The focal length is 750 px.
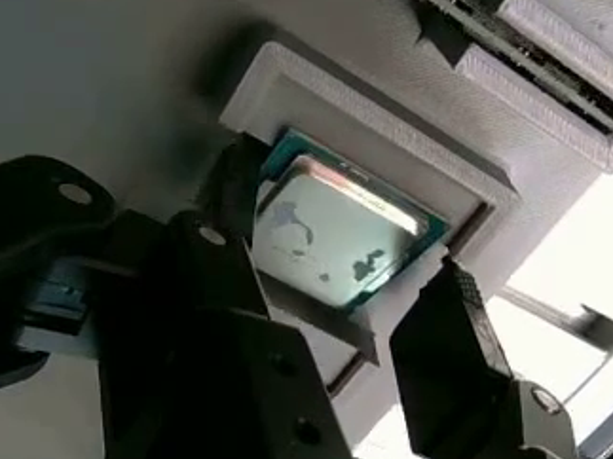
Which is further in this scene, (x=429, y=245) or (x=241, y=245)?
(x=429, y=245)

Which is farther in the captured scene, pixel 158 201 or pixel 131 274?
pixel 158 201

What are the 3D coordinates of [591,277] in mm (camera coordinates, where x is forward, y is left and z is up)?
(180, -68, -12)

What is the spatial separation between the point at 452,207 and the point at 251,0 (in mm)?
54

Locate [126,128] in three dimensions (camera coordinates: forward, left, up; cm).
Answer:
(14.9, 3.5, 2.0)

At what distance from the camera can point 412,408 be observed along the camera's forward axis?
139mm

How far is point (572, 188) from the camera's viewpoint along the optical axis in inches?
6.26

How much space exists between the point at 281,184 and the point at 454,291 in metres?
0.039

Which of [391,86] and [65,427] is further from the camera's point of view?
[65,427]

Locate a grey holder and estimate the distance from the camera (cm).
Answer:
(372, 120), 14.1 cm

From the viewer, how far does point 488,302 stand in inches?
7.15

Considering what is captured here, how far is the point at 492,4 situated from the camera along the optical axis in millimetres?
121

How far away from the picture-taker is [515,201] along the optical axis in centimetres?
14.8

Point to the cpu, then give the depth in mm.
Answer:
(334, 238), 149 mm

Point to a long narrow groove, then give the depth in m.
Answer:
[450,0], 0.129 m

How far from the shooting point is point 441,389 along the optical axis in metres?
0.133

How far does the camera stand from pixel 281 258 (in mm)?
152

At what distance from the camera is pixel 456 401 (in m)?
0.128

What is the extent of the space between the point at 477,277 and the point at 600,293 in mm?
37
